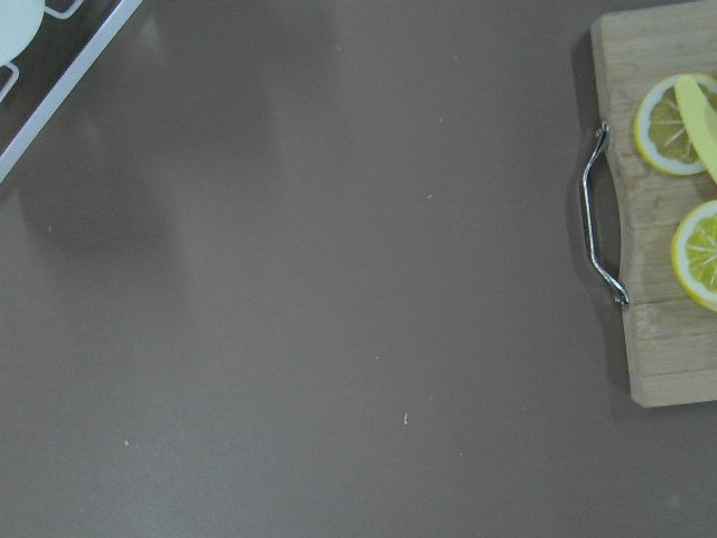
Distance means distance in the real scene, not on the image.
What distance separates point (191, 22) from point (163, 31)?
0.02 m

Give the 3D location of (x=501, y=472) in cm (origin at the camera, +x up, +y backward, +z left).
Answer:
(-13.1, -34.2, -9.3)

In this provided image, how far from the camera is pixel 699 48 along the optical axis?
30.5 cm

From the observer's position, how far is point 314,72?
333mm

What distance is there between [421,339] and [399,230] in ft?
0.24

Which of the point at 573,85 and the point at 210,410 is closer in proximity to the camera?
the point at 573,85

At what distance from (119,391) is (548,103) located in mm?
338

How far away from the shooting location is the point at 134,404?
352 millimetres

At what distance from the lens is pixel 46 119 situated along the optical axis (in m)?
0.34

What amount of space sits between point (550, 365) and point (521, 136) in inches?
5.82

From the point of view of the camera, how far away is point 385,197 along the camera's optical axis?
33.5 centimetres

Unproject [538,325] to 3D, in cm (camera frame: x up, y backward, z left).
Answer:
(-3.4, -33.5, -11.5)

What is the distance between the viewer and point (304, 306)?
1.123 feet

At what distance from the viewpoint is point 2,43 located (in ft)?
0.86

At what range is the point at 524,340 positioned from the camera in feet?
1.10

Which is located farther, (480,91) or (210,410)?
(210,410)

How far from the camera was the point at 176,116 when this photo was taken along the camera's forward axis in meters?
0.34

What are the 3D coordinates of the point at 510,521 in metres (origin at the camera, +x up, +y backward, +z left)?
(-0.165, -0.344, -0.100)

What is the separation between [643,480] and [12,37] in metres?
0.45

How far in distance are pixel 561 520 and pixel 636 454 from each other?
2.57 inches
